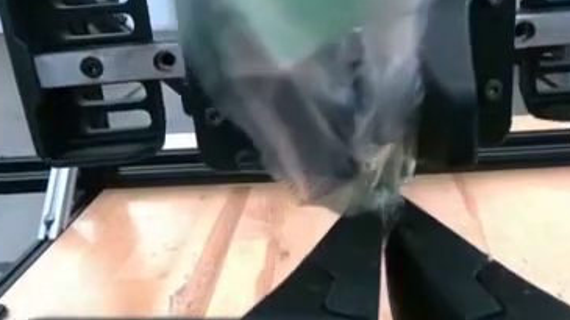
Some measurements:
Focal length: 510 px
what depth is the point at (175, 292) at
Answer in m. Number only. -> 0.434
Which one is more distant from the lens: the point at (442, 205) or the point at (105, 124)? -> point at (442, 205)
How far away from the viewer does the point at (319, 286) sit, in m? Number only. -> 0.067
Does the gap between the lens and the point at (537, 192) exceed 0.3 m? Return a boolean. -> true
